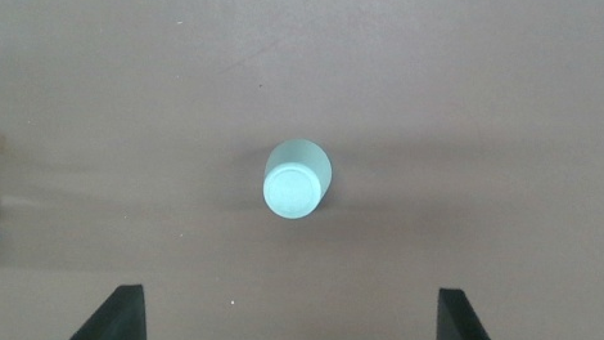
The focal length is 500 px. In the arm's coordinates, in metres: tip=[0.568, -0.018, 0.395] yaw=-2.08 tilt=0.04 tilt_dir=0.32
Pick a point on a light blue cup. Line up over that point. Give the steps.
Light blue cup: at (298, 169)
Going straight down, the gripper lands at: (326, 140)
Offset right in the image ≈ -0.024 m
Offset up in the image ≈ -0.016 m
Image right, in the arm's axes = (cos(yaw), sin(yaw)) = (cos(-2.08), sin(-2.08)) = (-0.487, -0.873)
Image up, in the arm's axes = (-sin(yaw), cos(yaw)) = (0.873, -0.487)
Move = offset right * image right + offset up * image up = -0.024 * (-0.487, -0.873) + (-0.016) * (0.873, -0.487) = (-0.002, 0.029) m
New position = tip + move = (0.568, -0.018) + (-0.002, 0.029) = (0.566, 0.011) m
Length of the move = sqrt((-0.002)^2 + 0.029^2) = 0.029 m
Lined up before the move (within 0.02 m)? 0.029 >= 0.02, so no
